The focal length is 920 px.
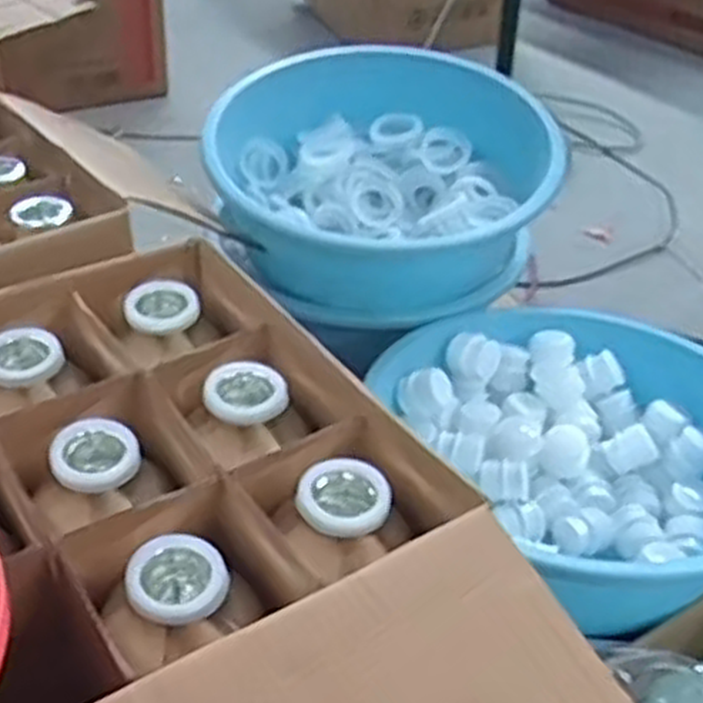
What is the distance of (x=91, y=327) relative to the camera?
696 millimetres

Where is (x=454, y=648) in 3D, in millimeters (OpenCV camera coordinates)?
(57, 164, 502)

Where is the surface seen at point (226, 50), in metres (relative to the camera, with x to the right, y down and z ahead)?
(-0.345, -0.801, 2.570)

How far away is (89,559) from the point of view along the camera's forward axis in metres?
0.556

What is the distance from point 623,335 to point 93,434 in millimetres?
562

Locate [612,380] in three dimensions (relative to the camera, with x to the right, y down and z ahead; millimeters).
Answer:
(253, 31, 945)

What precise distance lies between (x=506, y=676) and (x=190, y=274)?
1.377ft

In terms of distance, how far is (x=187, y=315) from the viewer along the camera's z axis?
2.366 feet

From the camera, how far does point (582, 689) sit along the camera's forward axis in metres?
0.508

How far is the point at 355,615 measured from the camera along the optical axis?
495 millimetres

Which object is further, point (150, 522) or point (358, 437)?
point (358, 437)

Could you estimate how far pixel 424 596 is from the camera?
0.516 meters

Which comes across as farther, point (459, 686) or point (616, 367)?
point (616, 367)

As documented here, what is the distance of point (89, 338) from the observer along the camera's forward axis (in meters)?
0.706

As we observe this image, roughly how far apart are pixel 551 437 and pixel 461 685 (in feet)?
1.438

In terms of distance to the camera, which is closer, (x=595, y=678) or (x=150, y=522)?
(x=595, y=678)

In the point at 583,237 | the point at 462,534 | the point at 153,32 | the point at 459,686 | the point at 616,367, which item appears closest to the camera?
the point at 459,686

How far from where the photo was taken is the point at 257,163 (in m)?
1.059

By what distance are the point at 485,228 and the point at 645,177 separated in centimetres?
124.3

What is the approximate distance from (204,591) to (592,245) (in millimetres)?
1450

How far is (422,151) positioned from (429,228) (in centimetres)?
11.6

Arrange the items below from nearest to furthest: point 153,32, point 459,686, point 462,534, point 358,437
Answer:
1. point 459,686
2. point 462,534
3. point 358,437
4. point 153,32

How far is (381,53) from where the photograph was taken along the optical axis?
1.092 m
